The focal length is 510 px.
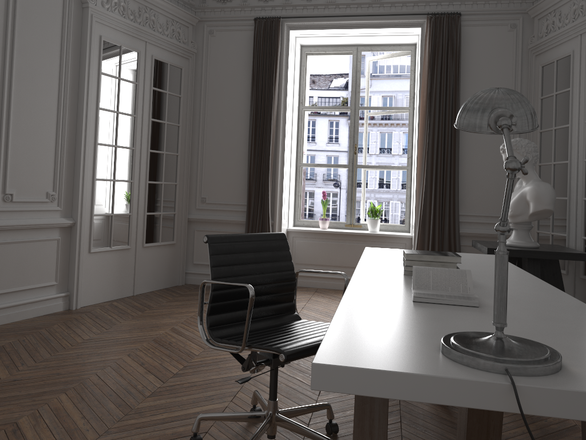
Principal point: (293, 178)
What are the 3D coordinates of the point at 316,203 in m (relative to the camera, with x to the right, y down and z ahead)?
(0.43, 0.45, 9.26)

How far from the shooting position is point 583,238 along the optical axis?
4.33m

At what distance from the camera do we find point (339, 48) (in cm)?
642

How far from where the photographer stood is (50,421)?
2.38m

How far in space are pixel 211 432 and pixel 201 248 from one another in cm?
371

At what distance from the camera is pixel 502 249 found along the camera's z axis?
3.99 ft

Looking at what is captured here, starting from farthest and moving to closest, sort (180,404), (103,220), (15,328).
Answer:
(103,220)
(15,328)
(180,404)

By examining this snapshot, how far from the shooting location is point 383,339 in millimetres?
1320

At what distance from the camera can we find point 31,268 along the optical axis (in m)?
4.21

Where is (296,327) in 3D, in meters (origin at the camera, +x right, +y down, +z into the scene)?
(0.01, 0.66, 2.24)

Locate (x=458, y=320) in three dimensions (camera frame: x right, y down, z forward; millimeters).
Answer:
(509, 437, 1561)

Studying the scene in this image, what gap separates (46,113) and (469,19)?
4.35m

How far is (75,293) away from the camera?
4527mm

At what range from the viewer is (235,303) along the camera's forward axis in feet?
7.34

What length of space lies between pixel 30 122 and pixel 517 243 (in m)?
4.14

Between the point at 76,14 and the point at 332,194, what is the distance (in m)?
5.68

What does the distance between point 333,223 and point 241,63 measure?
226cm

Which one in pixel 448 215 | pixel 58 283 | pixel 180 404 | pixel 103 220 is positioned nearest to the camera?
pixel 180 404

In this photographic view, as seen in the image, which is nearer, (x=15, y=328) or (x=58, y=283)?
(x=15, y=328)

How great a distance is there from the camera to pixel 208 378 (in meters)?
3.00

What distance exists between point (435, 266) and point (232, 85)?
13.5ft

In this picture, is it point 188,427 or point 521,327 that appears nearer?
point 521,327

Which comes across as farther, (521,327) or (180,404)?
(180,404)
